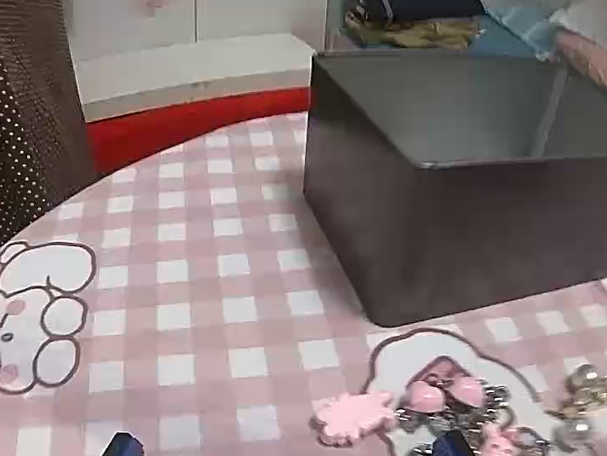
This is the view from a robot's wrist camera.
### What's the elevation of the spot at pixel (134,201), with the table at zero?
0 cm

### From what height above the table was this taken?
14 cm

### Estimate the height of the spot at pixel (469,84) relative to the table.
5 cm

